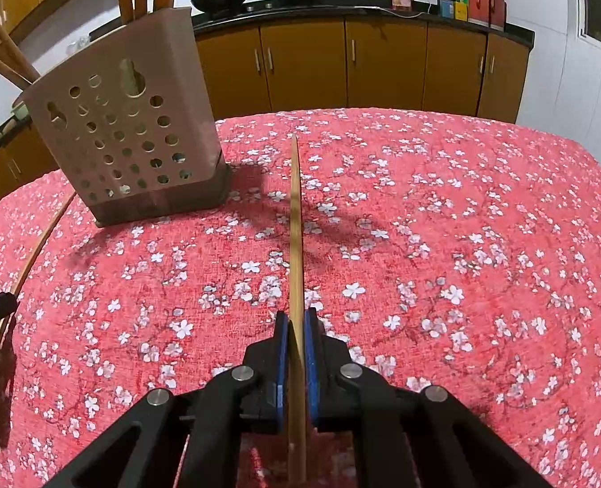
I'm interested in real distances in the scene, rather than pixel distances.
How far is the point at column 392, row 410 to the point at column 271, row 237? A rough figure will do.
126 millimeters
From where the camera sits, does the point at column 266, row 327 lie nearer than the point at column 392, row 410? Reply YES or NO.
NO
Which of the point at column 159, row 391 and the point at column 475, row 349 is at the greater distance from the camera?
the point at column 475, row 349
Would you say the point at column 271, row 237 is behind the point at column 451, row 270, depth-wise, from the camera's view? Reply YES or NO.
YES
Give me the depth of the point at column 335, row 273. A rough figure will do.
147 millimeters
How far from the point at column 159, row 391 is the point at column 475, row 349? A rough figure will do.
134 millimeters
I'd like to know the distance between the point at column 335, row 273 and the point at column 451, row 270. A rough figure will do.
68 millimeters
